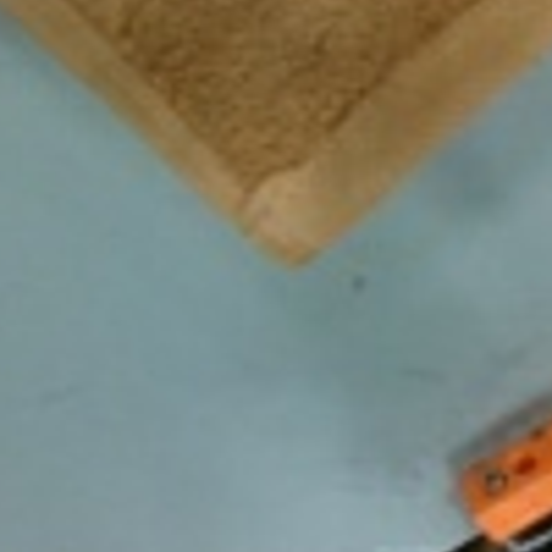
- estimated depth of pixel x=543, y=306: 20.7 cm
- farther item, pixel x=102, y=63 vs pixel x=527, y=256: Pixel x=527, y=256
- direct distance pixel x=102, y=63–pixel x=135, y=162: 3.3 cm
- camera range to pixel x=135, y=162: 18.2 cm
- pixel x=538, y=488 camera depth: 22.0 cm
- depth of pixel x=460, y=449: 22.4 cm
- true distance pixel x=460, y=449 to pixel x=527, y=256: 5.8 cm
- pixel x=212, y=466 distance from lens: 22.3 cm
